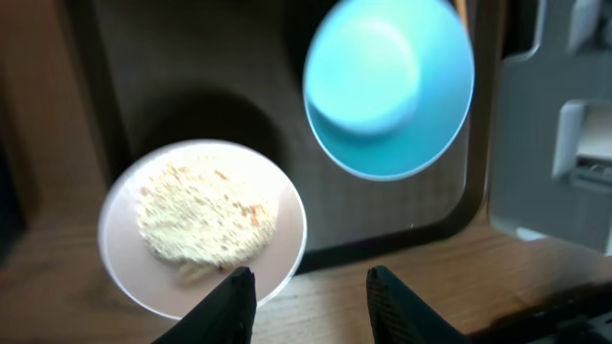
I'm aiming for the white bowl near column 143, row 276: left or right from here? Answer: Left.
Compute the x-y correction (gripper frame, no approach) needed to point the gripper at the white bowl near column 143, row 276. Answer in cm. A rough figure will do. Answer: 11 cm left, 8 cm down.
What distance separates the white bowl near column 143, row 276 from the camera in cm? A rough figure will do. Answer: 20 cm.
